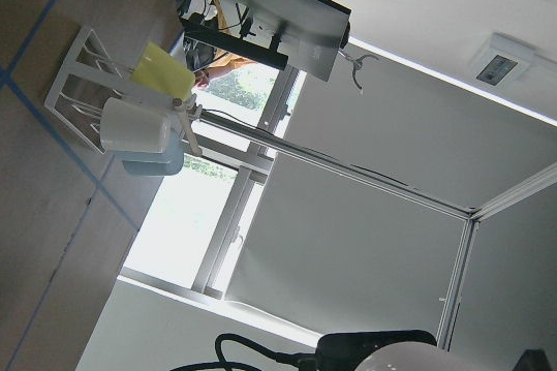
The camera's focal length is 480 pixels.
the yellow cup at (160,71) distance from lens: 69.9 cm
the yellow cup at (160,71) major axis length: 8.1 cm
